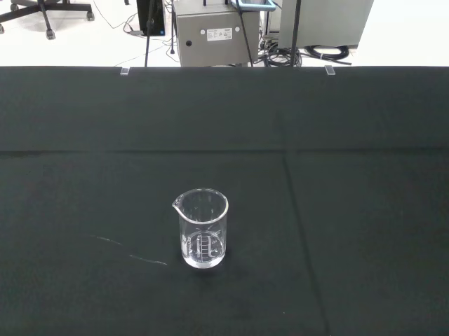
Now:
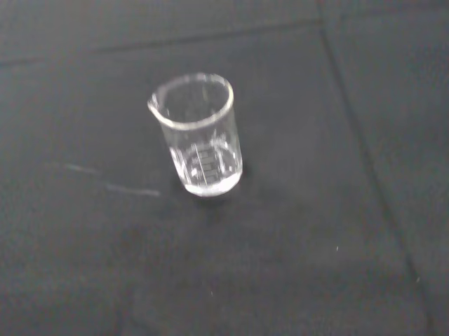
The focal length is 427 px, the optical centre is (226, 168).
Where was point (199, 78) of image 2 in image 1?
[207, 190]
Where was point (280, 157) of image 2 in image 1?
[251, 247]
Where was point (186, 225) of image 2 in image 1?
[185, 288]
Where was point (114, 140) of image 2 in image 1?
[135, 222]
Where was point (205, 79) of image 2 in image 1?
[211, 191]
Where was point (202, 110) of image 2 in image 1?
[206, 211]
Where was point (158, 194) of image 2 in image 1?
[166, 264]
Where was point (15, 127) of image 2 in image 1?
[60, 204]
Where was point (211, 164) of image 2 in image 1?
[206, 246]
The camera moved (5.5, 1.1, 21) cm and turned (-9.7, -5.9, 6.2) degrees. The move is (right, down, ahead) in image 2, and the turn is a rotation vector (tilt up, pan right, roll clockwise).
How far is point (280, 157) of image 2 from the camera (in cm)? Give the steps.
Same point in image 1: (251, 247)
Lens distortion: small
Without the rotation = (251, 247) rotated by (9.7, 5.9, -6.2) degrees = (299, 169)
Parallax in x = 299 − 280 = 19 px
Pixels from centre = 299 − 226 = 73 px
Depth = (focal length × move right − pixels from centre × move ahead) ÷ parallax = (427 × 5.5 − 73 × 21) ÷ 19 = (2348.5 − 1533) ÷ 19 = 815.5 ÷ 19 = 42.9 cm
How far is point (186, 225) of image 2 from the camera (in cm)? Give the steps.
Same point in image 1: (185, 288)
Lens distortion: small
Without the rotation = (185, 288) rotated by (9.7, 5.9, -6.2) degrees = (239, 214)
Parallax in x = 239 − 186 = 53 px
Pixels from centre = 239 − 226 = 13 px
Depth = (focal length × move right − pixels from centre × move ahead) ÷ parallax = (427 × 5.5 − 13 × 21) ÷ 53 = (2348.5 − 273) ÷ 53 = 2075.5 ÷ 53 = 39.2 cm
